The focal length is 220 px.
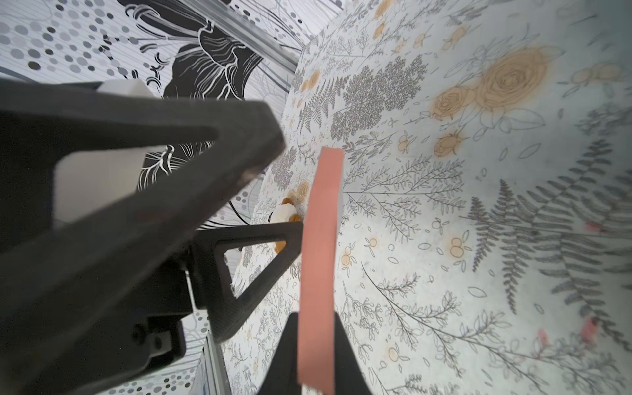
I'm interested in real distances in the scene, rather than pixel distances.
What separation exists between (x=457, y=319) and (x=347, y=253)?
0.391 feet

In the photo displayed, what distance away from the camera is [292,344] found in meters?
0.073

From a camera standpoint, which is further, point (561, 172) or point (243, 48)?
point (243, 48)

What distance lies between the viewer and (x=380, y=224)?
22.6 cm

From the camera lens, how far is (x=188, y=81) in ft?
1.716

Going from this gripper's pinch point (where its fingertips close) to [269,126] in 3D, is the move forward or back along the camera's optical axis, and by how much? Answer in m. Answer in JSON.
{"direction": "back", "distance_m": 0.036}

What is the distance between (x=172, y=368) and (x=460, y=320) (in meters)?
0.713

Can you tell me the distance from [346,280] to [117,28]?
0.631 metres

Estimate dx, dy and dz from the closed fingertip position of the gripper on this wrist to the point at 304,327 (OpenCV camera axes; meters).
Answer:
(-0.003, -0.015, -0.030)

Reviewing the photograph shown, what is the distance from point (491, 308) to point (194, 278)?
0.614ft

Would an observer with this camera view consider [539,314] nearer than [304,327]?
No

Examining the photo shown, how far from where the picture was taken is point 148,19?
1.553 feet

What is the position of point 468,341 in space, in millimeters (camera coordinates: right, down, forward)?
(101, 87, 144)

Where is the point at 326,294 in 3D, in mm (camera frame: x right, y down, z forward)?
(4, 28, 68)

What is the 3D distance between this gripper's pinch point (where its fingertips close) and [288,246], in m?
0.054

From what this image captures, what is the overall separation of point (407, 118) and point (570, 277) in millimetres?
169

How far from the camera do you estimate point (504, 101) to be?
0.162 m

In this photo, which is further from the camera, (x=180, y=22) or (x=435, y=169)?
(x=180, y=22)

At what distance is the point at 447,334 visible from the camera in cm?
15.4

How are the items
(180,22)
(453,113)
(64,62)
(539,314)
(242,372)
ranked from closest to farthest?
(539,314) < (453,113) < (242,372) < (64,62) < (180,22)

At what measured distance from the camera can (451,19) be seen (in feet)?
0.719

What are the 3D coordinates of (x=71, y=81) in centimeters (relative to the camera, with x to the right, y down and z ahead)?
(-46.4, -20.8, 42.4)

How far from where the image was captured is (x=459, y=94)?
0.631ft

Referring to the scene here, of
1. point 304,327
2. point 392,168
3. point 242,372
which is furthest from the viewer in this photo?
point 242,372

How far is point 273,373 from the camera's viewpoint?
0.062 metres

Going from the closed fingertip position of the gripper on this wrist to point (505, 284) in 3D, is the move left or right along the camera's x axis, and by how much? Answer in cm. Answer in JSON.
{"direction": "right", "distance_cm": 11.8}

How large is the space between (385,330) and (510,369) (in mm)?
84
